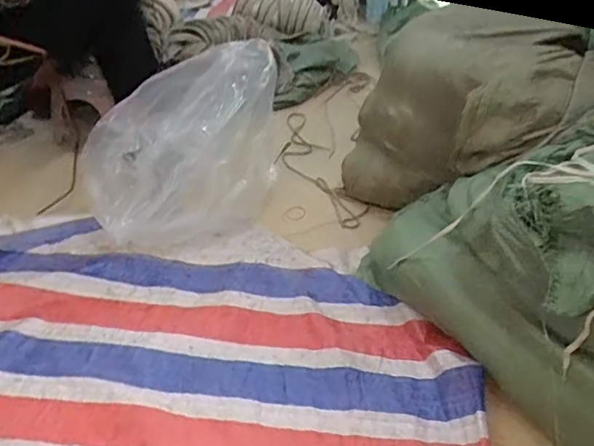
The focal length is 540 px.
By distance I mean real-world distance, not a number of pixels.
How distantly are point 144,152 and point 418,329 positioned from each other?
0.645 m

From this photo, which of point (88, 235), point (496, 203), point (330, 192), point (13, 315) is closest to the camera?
point (496, 203)

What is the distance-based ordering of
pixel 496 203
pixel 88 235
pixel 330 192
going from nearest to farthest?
pixel 496 203
pixel 88 235
pixel 330 192

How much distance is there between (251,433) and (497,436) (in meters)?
0.385

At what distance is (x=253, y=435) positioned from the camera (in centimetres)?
83.4

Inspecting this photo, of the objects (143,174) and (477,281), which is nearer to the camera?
(477,281)

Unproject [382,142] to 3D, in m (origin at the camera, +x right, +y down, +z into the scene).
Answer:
(0.191, -0.180, 1.215)

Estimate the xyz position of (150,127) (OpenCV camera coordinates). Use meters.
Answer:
(-0.312, -0.202, 1.158)

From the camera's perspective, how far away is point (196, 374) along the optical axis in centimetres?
93.4

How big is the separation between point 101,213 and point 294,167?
0.489 metres

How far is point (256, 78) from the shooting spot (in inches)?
43.56

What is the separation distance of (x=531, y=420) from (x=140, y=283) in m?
0.737

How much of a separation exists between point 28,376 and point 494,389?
2.497 feet

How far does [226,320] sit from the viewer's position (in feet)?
3.311

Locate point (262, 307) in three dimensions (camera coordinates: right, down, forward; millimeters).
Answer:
(-66, 161, 1035)

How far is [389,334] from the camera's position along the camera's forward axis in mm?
1013

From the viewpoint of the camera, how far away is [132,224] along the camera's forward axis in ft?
3.653

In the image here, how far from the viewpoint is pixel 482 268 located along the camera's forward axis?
33.50 inches

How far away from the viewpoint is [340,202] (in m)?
1.279

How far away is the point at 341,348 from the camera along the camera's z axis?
0.959 metres

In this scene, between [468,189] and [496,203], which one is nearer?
[496,203]

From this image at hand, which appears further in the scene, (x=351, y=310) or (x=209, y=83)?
(x=209, y=83)

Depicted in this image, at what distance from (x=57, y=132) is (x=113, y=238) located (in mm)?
511
